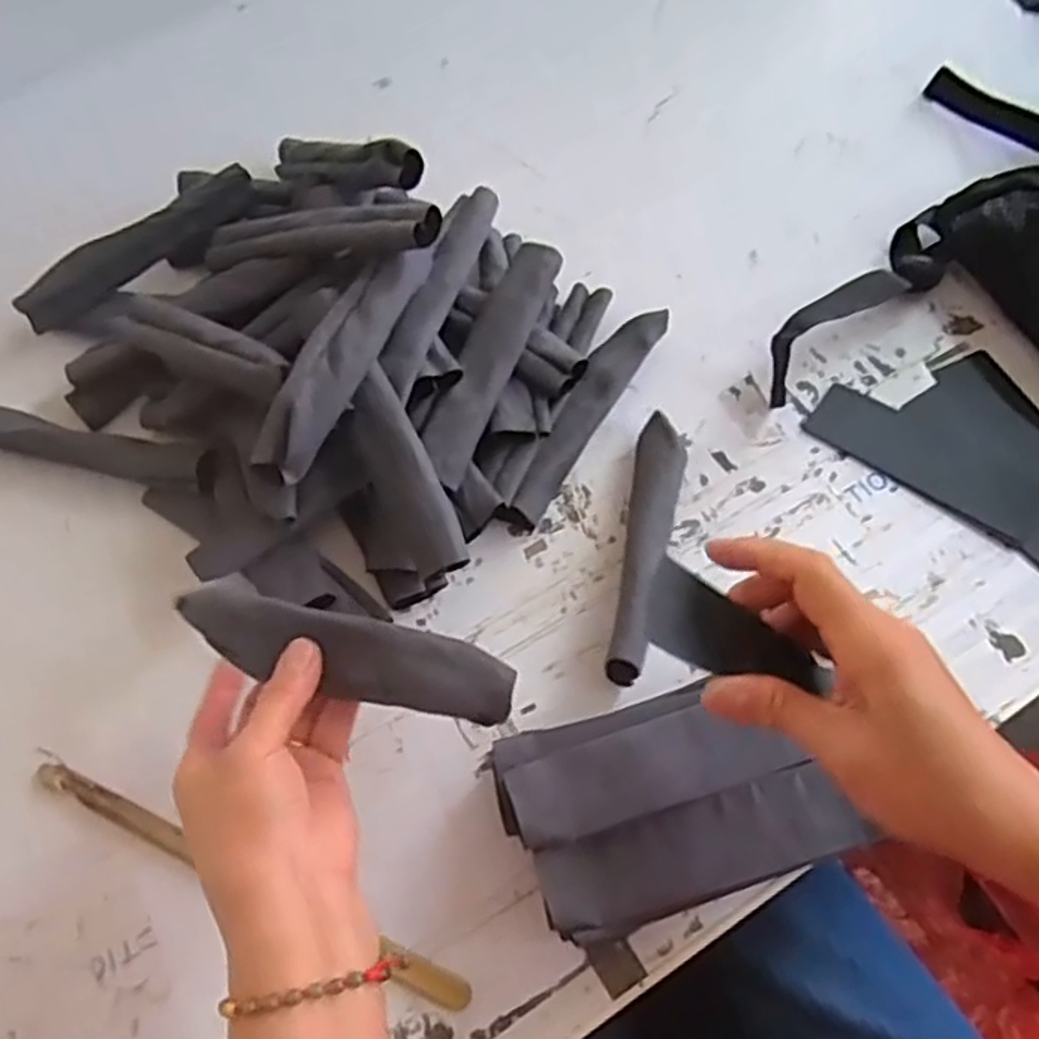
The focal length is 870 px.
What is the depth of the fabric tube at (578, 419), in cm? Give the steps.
Endpoints: (649, 312), (508, 522)
Actual size ≈ 17.1 cm
Size in pixels = √((649 - 508)² + (522 - 312)²) = 253 px
Depth = focal length × actual size / size in pixels = 870 × 17.1 / 253 = 58.8 cm
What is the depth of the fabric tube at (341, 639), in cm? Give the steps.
Endpoints: (175, 604), (513, 695)
Actual size ≈ 16.5 cm
Size in pixels = √((513 - 175)² + (695 - 604)²) = 350 px
Depth = focal length × actual size / size in pixels = 870 × 16.5 / 350 = 41.0 cm
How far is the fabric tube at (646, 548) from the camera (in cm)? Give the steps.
Endpoints: (667, 418), (622, 687)
Actual size ≈ 16.7 cm
Size in pixels = √((667 - 622)² + (687 - 418)²) = 273 px
Depth = focal length × actual size / size in pixels = 870 × 16.7 / 273 = 53.2 cm
